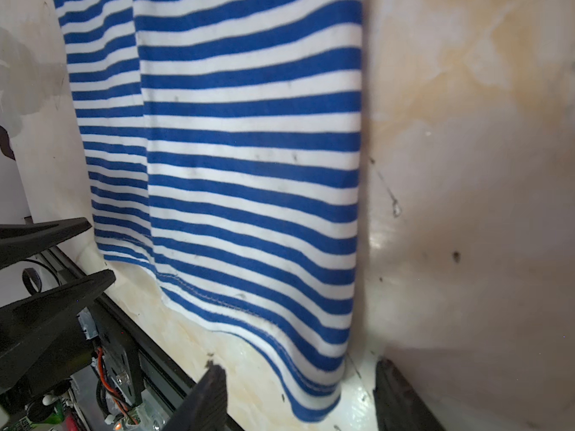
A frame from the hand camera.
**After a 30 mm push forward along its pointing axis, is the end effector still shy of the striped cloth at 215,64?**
yep

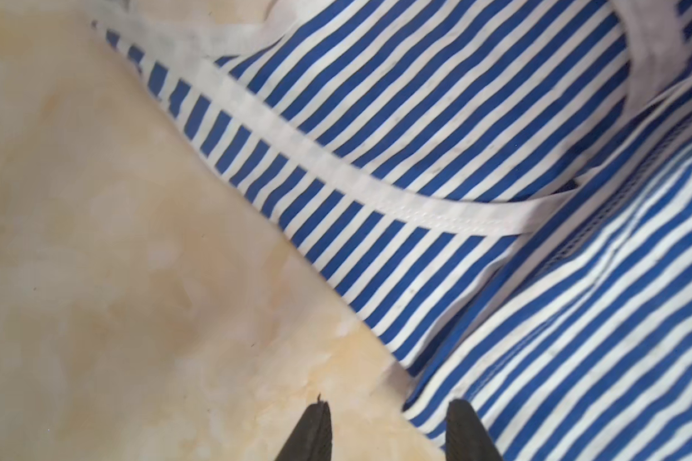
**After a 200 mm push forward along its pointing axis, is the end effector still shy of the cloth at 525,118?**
nope

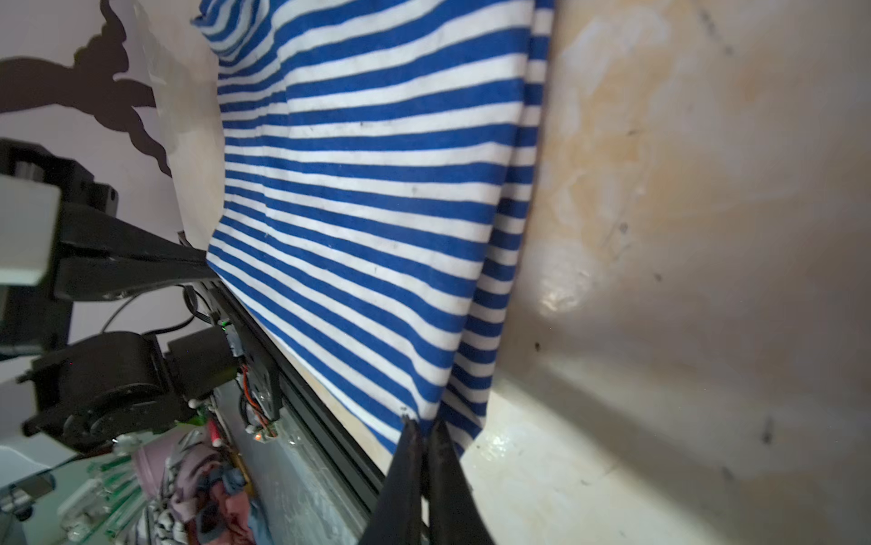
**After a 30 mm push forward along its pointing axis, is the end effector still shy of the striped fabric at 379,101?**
yep

